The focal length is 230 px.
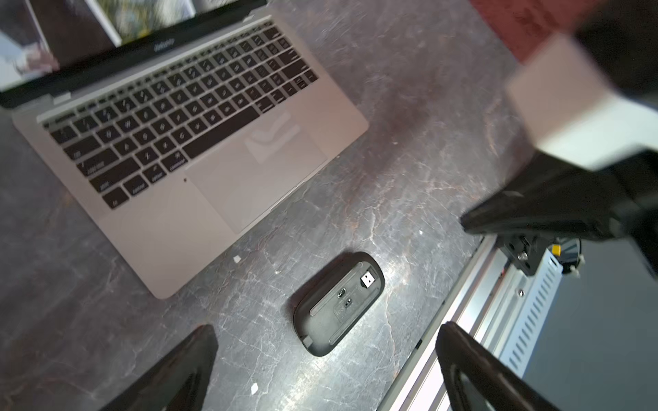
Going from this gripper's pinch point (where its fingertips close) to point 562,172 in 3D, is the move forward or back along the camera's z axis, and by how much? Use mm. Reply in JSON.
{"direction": "forward", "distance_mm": 28}

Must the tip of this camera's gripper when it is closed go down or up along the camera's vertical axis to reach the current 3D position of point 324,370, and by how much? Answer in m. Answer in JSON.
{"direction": "down", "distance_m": 0.113}

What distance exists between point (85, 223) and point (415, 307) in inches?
14.12

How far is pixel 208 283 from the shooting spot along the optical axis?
0.231m

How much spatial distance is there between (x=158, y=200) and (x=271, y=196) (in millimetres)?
110

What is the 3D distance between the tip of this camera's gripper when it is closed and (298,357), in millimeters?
176

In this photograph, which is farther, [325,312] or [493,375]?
[325,312]

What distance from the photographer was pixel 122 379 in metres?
0.197

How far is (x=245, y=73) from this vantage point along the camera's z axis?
0.289m

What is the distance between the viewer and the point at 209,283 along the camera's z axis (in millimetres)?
232

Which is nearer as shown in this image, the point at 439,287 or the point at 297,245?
the point at 297,245

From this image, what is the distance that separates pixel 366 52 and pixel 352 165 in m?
0.188

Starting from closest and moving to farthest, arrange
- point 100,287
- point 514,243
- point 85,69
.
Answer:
1. point 100,287
2. point 85,69
3. point 514,243

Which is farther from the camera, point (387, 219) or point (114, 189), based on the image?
point (387, 219)

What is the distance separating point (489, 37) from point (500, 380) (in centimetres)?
62.6

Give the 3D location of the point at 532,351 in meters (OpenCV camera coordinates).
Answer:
(0.283, 0.190, 0.317)

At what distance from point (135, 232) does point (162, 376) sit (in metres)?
0.201

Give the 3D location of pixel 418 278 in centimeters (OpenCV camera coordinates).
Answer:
(11.9, 9.0, 29.9)

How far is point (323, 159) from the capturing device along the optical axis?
0.954 ft

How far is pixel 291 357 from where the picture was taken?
236 mm

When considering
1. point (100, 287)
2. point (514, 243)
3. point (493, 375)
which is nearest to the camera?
point (493, 375)

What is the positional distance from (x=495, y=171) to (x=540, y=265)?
151mm

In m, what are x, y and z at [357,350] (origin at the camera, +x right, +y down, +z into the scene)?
(0.034, 0.153, 0.256)

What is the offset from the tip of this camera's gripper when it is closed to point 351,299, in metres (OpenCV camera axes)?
(0.026, 0.044, 0.147)

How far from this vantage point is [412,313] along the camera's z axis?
285mm

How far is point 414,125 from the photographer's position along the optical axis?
360 mm

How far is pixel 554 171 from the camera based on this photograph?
126 millimetres
